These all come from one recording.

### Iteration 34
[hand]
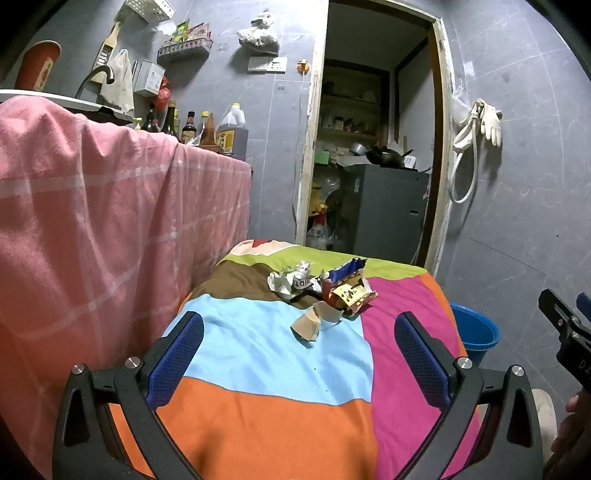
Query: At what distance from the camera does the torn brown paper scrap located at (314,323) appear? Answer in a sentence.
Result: The photo places the torn brown paper scrap located at (314,323) at a depth of 26.7 centimetres.
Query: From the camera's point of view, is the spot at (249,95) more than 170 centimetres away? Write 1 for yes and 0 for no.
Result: 0
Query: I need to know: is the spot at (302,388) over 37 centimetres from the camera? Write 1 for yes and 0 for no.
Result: 0
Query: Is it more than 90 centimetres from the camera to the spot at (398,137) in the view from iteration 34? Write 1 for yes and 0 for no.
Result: 1
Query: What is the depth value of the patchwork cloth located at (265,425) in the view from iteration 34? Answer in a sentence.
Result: The camera is separated from the patchwork cloth located at (265,425) in the view from iteration 34 by 14.6 centimetres.

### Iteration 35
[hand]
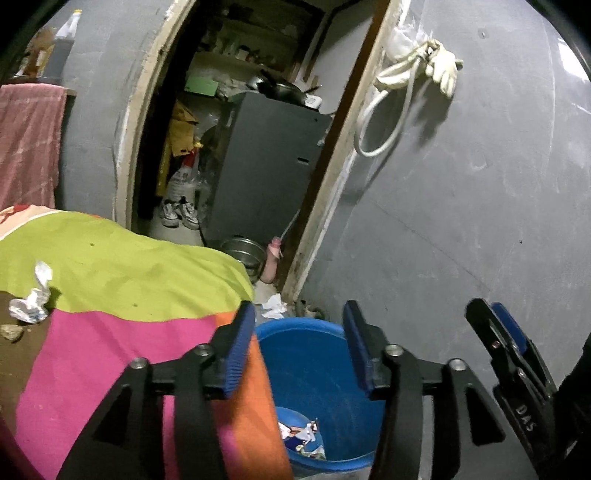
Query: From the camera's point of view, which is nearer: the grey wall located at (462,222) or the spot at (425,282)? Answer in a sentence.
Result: The grey wall located at (462,222) and the spot at (425,282) differ in depth, and the closer of them is the grey wall located at (462,222).
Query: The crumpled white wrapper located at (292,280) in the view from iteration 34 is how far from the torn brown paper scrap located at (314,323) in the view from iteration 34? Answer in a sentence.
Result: The 3D distance between the torn brown paper scrap located at (314,323) in the view from iteration 34 and the crumpled white wrapper located at (292,280) in the view from iteration 34 comes to 7.8 centimetres.
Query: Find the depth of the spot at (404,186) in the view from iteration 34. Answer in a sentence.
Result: From the lens, the spot at (404,186) in the view from iteration 34 is about 128.0 centimetres away.
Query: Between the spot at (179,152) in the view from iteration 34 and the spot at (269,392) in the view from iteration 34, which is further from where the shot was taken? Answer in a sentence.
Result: Of the spot at (269,392) in the view from iteration 34 and the spot at (179,152) in the view from iteration 34, the one with the larger depth is the spot at (179,152) in the view from iteration 34.
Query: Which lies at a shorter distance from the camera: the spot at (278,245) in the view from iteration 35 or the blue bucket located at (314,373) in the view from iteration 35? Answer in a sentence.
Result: Of the spot at (278,245) in the view from iteration 35 and the blue bucket located at (314,373) in the view from iteration 35, the camera is closer to the blue bucket located at (314,373) in the view from iteration 35.
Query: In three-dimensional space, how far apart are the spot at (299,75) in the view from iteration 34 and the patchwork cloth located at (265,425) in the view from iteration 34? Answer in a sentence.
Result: From the spot at (299,75) in the view from iteration 34 to the patchwork cloth located at (265,425) in the view from iteration 34 it is 110.3 centimetres.
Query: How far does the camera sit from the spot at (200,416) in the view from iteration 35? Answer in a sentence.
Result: In camera coordinates, the spot at (200,416) in the view from iteration 35 has a depth of 4.8 centimetres.
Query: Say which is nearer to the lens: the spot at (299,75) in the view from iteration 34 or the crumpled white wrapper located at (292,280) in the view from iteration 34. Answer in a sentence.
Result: Of the crumpled white wrapper located at (292,280) in the view from iteration 34 and the spot at (299,75) in the view from iteration 34, the one nearer the lens is the crumpled white wrapper located at (292,280) in the view from iteration 34.
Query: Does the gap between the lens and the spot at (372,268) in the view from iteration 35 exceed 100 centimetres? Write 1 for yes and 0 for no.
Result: 0
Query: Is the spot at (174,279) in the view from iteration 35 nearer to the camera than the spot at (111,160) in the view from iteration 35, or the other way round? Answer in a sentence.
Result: Comparing how far the spot at (111,160) in the view from iteration 35 and the spot at (174,279) in the view from iteration 35 are from the camera, the nearer is the spot at (174,279) in the view from iteration 35.
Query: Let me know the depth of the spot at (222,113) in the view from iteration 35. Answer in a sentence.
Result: The distance from the camera to the spot at (222,113) in the view from iteration 35 is 115.1 centimetres.
